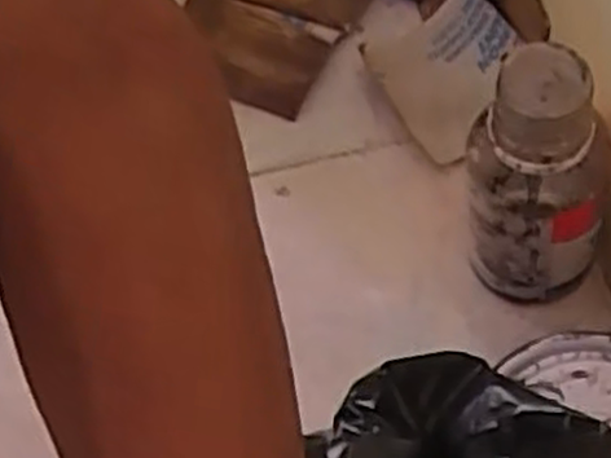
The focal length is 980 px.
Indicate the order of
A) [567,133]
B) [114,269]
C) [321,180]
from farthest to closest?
[321,180] → [567,133] → [114,269]

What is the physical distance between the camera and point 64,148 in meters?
0.233

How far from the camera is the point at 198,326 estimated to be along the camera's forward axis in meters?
0.248

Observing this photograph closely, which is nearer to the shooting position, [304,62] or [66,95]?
[66,95]

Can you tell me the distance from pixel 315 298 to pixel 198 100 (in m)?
0.331

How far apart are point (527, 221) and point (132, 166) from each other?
27.3cm

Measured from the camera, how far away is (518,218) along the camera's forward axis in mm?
471

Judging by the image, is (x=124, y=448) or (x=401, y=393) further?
(x=401, y=393)

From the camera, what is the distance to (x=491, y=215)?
0.484m

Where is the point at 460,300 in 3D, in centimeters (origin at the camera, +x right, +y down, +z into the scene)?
(9.1, 4.2, 56.7)

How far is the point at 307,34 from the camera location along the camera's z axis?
26.40 inches

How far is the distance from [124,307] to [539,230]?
0.937 ft

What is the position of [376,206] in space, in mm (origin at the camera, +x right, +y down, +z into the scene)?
(45, -14, 612)

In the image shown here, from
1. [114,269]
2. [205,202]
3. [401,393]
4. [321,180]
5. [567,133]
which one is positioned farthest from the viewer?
[321,180]

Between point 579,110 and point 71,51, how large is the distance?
25.3cm

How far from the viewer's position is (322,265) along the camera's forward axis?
60.1cm

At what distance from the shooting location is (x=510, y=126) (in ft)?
1.430

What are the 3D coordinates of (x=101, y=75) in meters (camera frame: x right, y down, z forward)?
(-0.047, -0.036, 0.244)

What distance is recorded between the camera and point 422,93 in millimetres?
638

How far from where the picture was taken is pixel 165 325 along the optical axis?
240 mm

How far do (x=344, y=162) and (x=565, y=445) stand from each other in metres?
0.315

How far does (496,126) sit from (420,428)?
151mm
